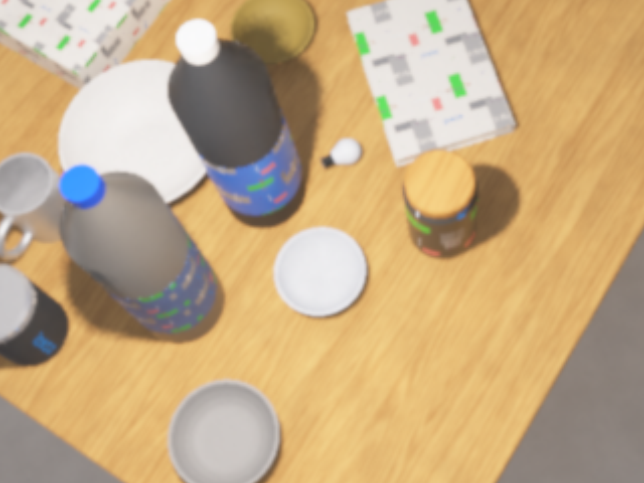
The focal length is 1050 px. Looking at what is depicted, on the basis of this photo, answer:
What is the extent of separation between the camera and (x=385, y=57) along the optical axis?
1.125 meters

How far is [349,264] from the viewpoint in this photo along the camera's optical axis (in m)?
1.063

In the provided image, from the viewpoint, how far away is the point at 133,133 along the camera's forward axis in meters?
1.146

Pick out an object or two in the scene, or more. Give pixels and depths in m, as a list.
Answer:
- mug (23,192): 1.117 m
- bowl (274,25): 1.171 m

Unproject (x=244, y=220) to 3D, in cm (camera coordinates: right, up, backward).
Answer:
(-7.9, 2.2, -108.0)

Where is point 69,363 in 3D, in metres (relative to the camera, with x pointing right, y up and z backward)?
(-0.253, -0.122, -1.071)

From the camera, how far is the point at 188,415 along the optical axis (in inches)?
40.29

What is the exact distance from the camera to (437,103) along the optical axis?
3.603 feet

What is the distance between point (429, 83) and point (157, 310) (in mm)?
380

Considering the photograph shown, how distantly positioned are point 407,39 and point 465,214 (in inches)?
10.23

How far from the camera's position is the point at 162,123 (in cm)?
114.6

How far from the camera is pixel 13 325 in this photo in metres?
0.974

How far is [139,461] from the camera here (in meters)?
1.028
